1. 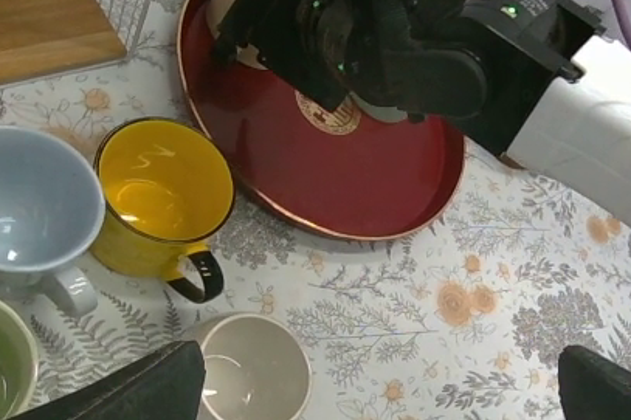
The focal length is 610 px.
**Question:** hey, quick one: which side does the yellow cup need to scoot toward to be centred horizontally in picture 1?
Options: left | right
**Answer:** right

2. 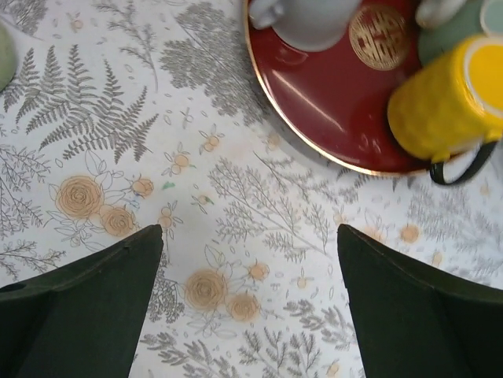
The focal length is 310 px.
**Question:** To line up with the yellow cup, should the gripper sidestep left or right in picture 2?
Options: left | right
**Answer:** right

